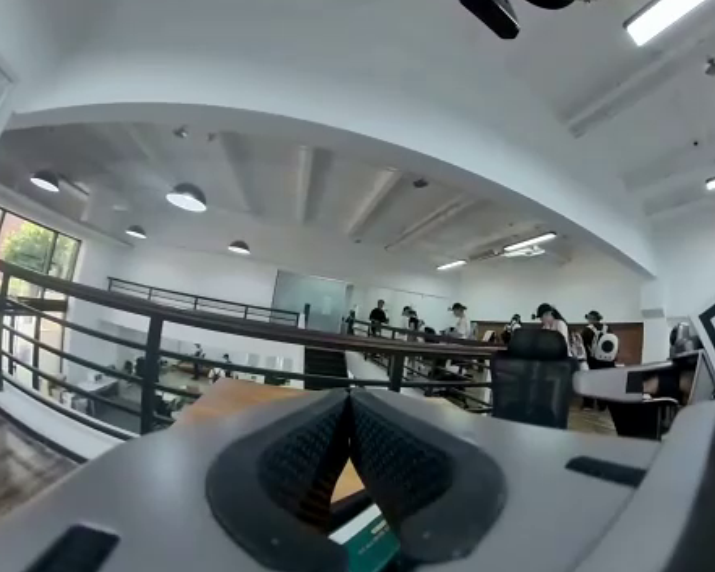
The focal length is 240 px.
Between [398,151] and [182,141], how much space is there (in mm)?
4182

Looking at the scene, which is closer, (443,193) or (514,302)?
(443,193)

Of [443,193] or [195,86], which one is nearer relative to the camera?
[195,86]

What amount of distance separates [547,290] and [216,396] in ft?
21.444

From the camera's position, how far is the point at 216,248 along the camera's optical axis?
18.993 ft

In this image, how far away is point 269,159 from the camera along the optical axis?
4.035 meters

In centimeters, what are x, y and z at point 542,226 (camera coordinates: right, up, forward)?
(385.0, 119.9, 435.0)

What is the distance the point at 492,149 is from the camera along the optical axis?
160.7cm

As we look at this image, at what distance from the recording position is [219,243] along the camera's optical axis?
5824 mm

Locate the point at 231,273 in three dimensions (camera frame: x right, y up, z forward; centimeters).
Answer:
(-324.5, 31.3, 582.8)

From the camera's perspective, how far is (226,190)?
5000 millimetres

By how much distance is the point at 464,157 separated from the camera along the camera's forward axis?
4.914 feet

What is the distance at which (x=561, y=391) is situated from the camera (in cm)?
105.8

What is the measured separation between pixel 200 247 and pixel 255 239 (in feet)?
4.945

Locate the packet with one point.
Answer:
[370,550]

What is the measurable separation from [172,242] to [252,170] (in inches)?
126.63

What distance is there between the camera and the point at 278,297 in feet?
19.883

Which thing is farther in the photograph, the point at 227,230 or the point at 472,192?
the point at 227,230
